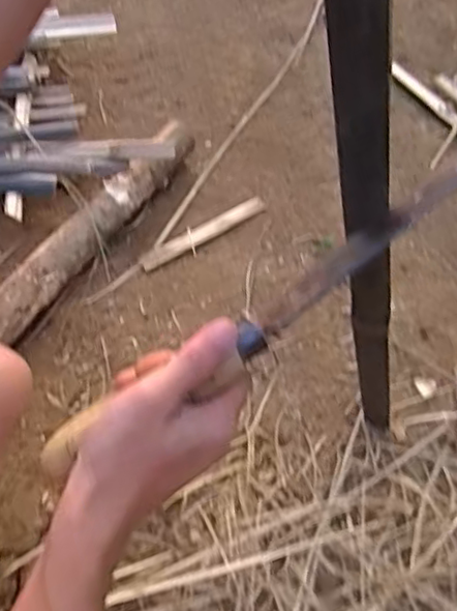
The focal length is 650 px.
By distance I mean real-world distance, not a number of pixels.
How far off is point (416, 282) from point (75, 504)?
80.1 centimetres

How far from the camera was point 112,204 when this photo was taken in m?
0.992

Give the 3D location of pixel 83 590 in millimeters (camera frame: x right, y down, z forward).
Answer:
(-75, 144, 348)

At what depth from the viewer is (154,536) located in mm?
775

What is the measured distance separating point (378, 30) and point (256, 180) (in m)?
0.822

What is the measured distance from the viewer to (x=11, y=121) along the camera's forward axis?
999mm

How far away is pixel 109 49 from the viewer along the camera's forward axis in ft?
4.192

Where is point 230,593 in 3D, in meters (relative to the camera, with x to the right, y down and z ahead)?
(0.001, 0.310, 0.748)

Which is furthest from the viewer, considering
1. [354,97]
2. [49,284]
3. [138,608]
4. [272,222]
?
[272,222]

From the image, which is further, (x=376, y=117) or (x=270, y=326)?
(x=270, y=326)

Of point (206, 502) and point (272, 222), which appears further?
point (272, 222)

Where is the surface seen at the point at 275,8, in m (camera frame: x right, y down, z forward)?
(0.111, -0.694, 1.467)

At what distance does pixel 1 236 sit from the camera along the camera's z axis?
0.990 metres

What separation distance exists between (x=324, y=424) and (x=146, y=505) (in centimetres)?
54.5

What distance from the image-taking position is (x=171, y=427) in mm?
368

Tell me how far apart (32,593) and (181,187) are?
0.835 metres

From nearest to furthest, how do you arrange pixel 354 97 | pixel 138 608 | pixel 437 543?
pixel 354 97
pixel 138 608
pixel 437 543

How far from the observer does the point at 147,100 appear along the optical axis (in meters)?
1.231

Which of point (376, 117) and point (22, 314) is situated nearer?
point (376, 117)

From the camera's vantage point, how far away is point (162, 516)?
31.23 inches

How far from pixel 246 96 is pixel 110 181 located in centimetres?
39.9

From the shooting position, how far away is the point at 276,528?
2.524 ft

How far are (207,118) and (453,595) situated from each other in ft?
2.823
